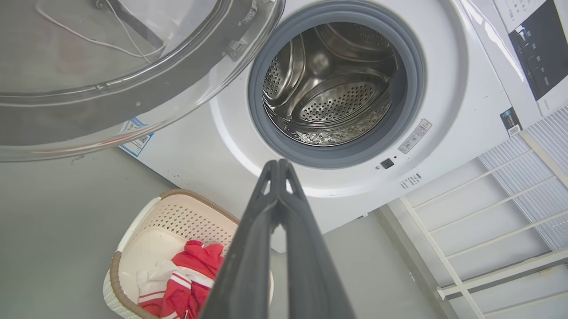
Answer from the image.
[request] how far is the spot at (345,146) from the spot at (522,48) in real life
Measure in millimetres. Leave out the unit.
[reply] 353
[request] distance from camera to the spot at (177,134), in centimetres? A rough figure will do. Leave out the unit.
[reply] 50
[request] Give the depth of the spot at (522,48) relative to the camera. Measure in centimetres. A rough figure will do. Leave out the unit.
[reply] 33
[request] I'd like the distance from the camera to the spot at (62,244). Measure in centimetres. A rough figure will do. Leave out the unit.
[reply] 39
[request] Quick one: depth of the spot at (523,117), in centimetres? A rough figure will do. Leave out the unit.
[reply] 39
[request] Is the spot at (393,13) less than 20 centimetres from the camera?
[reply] No.
